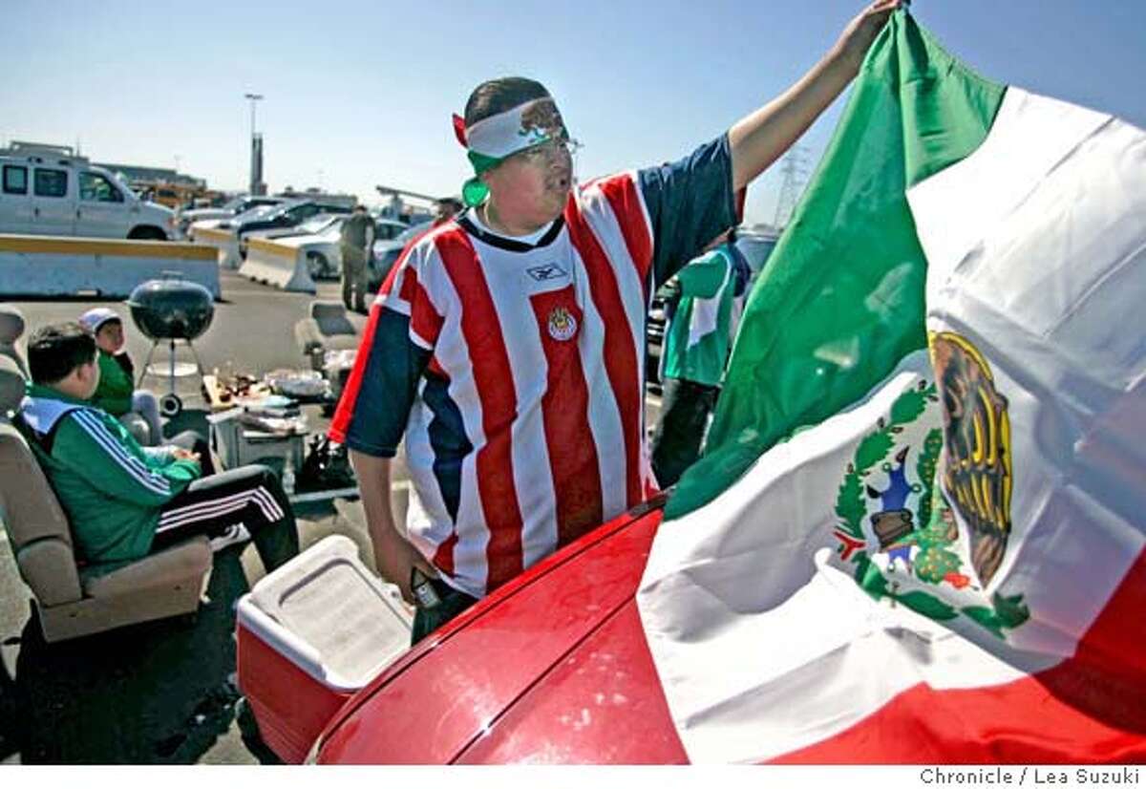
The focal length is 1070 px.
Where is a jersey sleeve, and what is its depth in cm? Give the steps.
Pixel: (390, 360)
Opposite edges: (362, 452), (424, 244)
Size in the image = √((424 - 362)² + (452 - 244)²) = 217 px
True size ≈ 37.5 cm
Depth = focal length · true size / size in the image = 1070 · 37.5 / 217 = 184.9 cm
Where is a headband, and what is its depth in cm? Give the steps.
Pixel: (505, 138)
Opposite edges: (462, 187), (555, 103)
Size in the image = √((555 - 462)² + (187 - 103)²) = 125 px
True size ≈ 21.2 cm
Depth = focal length · true size / size in the image = 1070 · 21.2 / 125 = 181.5 cm
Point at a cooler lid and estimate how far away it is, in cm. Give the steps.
Pixel: (337, 610)
Opposite edges: (281, 566), (396, 656)
Size in the image = √((396 - 281)² + (656 - 566)²) = 146 px
True size ≈ 32.1 cm
Depth = focal length · true size / size in the image = 1070 · 32.1 / 146 = 235.3 cm
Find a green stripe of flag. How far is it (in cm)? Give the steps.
Pixel: (844, 259)
Opposite edges: (689, 510), (944, 53)
Size in the image = √((944 - 689)² + (510 - 53)²) = 523 px
True size ≈ 82.7 cm
Depth = focal length · true size / size in the image = 1070 · 82.7 / 523 = 169.2 cm
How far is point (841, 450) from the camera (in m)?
1.519
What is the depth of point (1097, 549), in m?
1.207
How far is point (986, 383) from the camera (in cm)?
127.4
